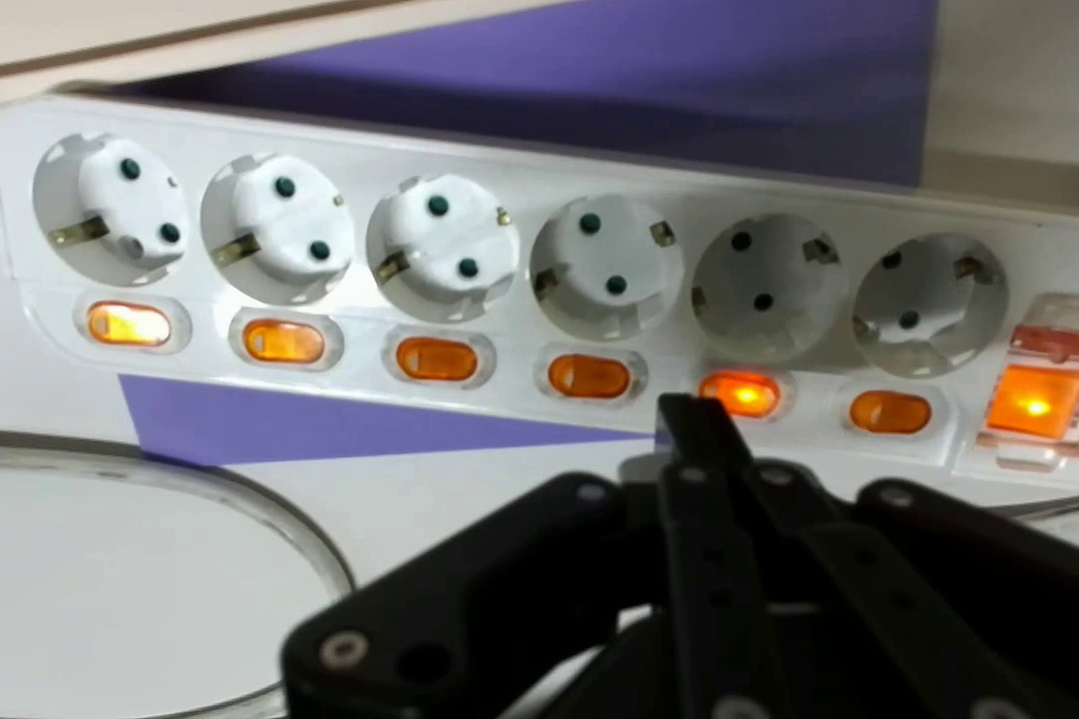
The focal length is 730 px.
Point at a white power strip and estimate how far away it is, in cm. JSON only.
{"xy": [534, 258], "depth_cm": 19.0}
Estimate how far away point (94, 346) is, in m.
0.203
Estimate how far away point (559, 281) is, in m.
0.206
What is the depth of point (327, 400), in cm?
24.5
